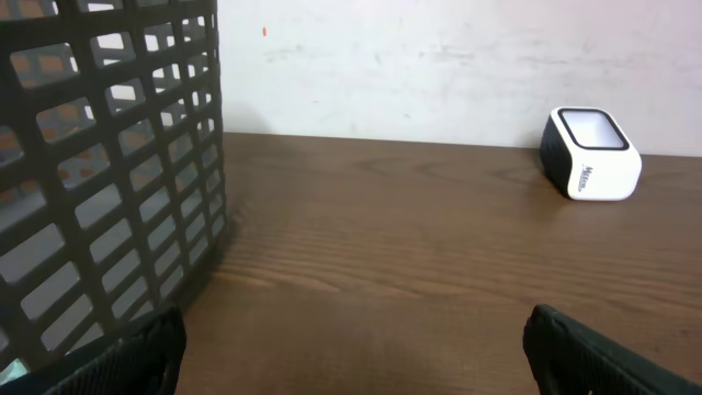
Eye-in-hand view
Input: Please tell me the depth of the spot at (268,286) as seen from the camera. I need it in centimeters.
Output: Around 32.6cm
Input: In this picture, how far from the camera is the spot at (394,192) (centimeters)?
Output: Around 47.0cm
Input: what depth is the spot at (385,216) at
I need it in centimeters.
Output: Around 42.3cm
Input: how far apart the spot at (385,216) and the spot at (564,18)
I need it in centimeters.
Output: Around 39.2cm
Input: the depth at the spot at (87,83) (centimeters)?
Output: Around 15.9cm
